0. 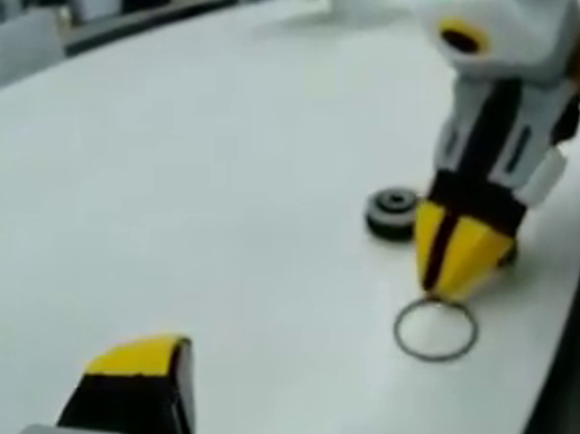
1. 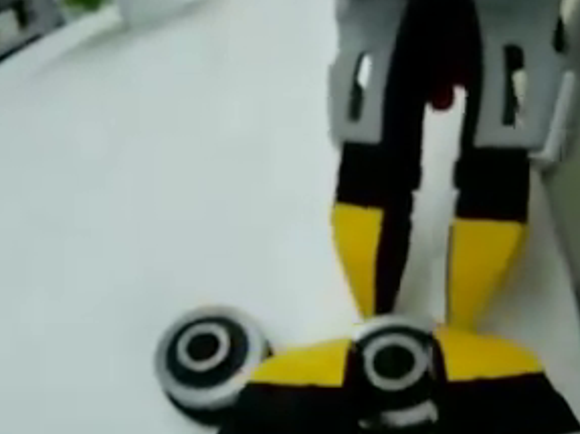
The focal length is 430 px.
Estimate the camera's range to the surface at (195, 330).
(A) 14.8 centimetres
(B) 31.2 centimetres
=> (A)
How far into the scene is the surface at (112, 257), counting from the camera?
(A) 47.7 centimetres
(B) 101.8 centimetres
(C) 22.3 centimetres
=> (C)
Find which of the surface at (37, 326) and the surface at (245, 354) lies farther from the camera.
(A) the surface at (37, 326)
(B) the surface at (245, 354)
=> (A)
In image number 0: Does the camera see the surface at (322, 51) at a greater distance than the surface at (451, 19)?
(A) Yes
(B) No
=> (A)
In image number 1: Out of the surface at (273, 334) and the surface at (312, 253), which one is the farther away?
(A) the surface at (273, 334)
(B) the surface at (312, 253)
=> (B)
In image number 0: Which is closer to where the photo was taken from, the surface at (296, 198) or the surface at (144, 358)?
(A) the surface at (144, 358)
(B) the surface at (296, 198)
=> (A)
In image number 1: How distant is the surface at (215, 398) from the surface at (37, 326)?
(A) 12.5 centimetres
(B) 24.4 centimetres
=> (A)
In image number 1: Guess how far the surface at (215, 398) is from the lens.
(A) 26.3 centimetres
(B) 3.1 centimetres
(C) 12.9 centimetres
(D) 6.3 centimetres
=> (C)
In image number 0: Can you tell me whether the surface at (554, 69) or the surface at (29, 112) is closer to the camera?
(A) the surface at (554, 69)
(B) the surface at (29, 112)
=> (A)
